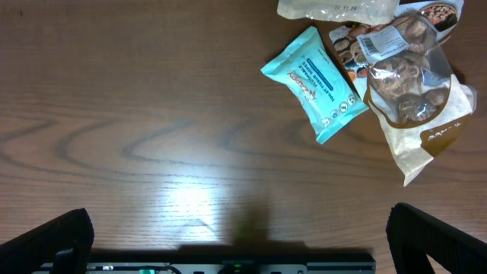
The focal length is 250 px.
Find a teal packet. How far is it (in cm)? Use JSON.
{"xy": [303, 68], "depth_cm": 30.0}
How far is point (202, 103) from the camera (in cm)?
34.1
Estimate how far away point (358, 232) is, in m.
0.371
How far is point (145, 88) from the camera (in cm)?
33.8
